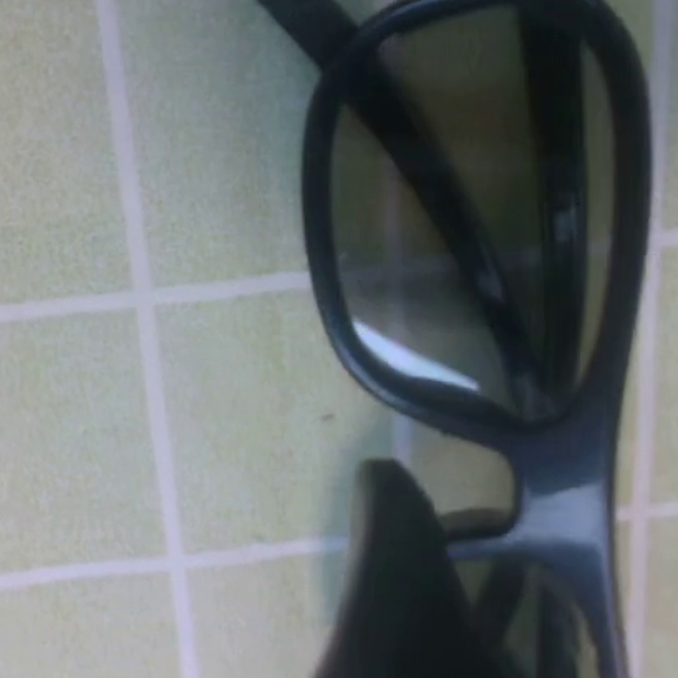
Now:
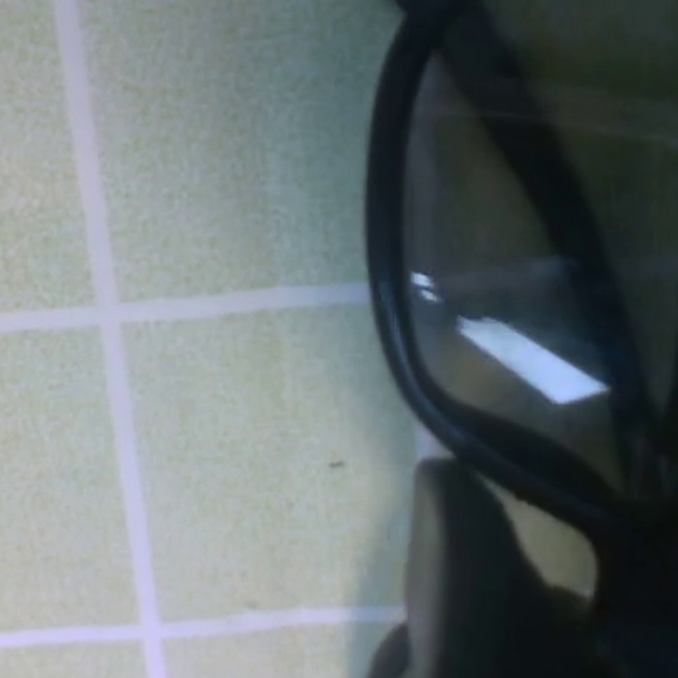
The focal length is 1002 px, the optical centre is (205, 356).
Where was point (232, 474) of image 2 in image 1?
[242, 428]
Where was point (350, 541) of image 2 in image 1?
[337, 481]
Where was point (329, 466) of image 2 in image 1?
[321, 419]
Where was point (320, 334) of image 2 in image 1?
[311, 311]
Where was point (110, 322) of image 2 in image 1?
[144, 305]
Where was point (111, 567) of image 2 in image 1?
[144, 509]
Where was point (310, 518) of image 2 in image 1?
[305, 463]
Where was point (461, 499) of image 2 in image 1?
on the gripper
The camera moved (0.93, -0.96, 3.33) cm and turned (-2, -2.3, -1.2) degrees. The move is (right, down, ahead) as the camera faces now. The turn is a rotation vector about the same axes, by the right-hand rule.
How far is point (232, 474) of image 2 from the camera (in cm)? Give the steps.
Match in image 1: (242, 428)
Lens distortion: small
Without the rotation = (242, 428) rotated by (2, 2.3, 1.2) degrees = (281, 394)
Parallax in y = 394 - 474 = -80 px
Pixels from centre = 394 - 356 = 38 px
Depth = (focal length × move down - pixels from centre × move ahead) / parallax = (1002 × (-0.96) - 38 × 3.33) / (-80) = (-961.92 - 126.54) / (-80) = -1088.46 / (-80) = 13.6 cm
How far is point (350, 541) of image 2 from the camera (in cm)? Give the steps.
Match in image 1: (337, 481)
Lens distortion: small
Without the rotation = (337, 481) rotated by (2, 2.3, 1.2) degrees = (375, 449)
Parallax in y = 449 - 541 = -92 px
Pixels from centre = 449 - 356 = 93 px
Depth = (focal length × move down - pixels from centre × move ahead) / parallax = (1002 × (-0.96) - 93 × 3.33) / (-92) = (-961.92 - 309.69) / (-92) = -1271.61 / (-92) = 13.8 cm
